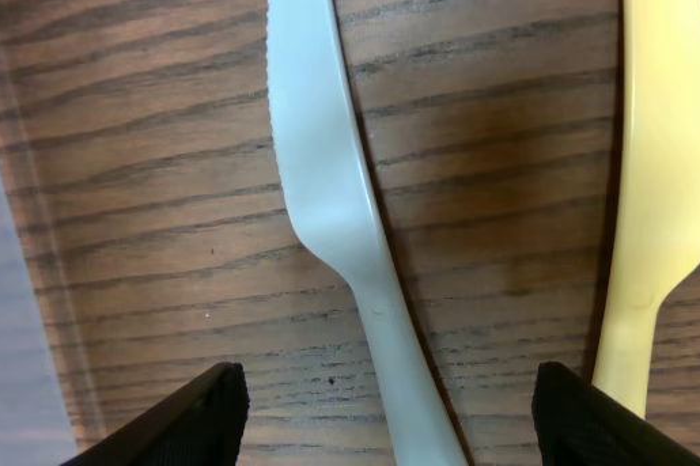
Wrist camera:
**Question:** Horizontally speaking, would a leftward step take the gripper toward the translucent white plastic utensil at (320, 151)?
**Answer:** yes

**Question:** If the camera-carrying gripper advances 2 centimetres, do the fingertips travel past the point even with the translucent white plastic utensil at (320, 151)?
**Answer:** no

**Question:** I need the yellow plastic knife at (673, 173) lined up with the gripper without moving the gripper. Should I move it left or right, as it appears in the image?
**Answer:** left

